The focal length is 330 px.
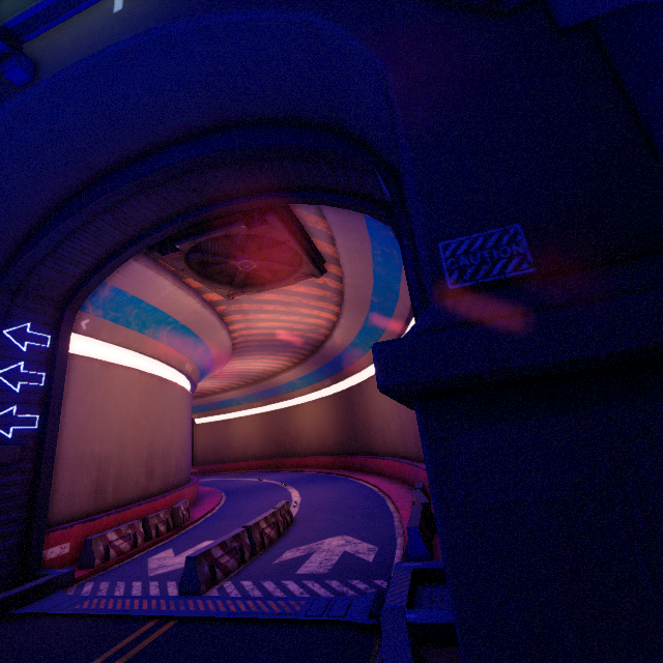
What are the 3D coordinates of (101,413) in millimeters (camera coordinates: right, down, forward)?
(-9979, 3565, 14352)

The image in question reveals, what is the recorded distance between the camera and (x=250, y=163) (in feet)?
32.4

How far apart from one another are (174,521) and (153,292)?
10.7 meters

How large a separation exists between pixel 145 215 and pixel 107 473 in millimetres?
10910

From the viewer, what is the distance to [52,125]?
884 centimetres

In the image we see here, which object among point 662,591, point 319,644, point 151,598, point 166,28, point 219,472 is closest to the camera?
point 662,591

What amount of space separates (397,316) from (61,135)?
1467cm

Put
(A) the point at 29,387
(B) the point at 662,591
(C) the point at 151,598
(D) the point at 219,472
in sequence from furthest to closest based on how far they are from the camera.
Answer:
(D) the point at 219,472 > (A) the point at 29,387 > (C) the point at 151,598 > (B) the point at 662,591

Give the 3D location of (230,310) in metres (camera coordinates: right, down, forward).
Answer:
(-6.53, -1.37, 21.44)

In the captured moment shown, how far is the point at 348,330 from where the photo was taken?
24.9m

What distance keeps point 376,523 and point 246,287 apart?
1228 cm

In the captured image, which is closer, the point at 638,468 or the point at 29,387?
the point at 638,468

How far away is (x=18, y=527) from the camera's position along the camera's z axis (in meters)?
10.2

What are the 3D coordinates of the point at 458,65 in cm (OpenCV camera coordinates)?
(173, -362, 451)

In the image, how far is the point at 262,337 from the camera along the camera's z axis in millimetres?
28297

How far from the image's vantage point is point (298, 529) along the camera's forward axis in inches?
514

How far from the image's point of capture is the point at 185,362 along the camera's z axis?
21891mm

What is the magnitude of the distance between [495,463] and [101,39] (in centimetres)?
1129

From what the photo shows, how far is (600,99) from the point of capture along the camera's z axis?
3816mm

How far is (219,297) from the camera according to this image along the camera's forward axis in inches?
765

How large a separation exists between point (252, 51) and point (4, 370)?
11939 millimetres

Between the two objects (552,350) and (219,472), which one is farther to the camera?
(219,472)
